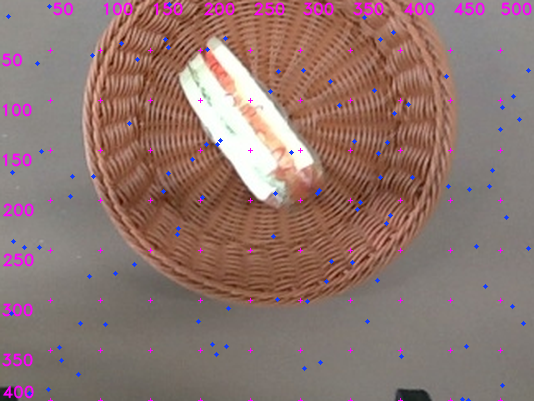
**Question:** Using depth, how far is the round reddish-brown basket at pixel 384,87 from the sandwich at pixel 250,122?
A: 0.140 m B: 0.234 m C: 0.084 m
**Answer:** A: 0.140 m

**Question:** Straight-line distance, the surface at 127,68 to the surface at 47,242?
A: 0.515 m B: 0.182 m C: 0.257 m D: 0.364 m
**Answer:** B: 0.182 m

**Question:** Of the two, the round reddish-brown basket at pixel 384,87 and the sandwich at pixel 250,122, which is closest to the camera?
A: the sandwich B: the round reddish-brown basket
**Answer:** A: the sandwich

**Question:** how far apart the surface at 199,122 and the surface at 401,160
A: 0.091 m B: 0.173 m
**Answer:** B: 0.173 m

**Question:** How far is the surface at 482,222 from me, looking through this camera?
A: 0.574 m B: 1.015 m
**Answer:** A: 0.574 m

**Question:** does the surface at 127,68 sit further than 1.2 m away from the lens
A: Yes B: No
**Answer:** B: No

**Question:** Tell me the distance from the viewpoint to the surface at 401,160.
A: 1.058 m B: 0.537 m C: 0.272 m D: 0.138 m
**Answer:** B: 0.537 m

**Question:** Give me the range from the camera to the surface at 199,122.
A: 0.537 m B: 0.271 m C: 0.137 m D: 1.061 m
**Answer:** A: 0.537 m

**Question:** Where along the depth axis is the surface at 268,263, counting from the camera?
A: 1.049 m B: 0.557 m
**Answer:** B: 0.557 m

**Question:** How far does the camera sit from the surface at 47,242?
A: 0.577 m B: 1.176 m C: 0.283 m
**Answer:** A: 0.577 m

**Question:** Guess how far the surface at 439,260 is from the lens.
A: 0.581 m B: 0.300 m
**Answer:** A: 0.581 m

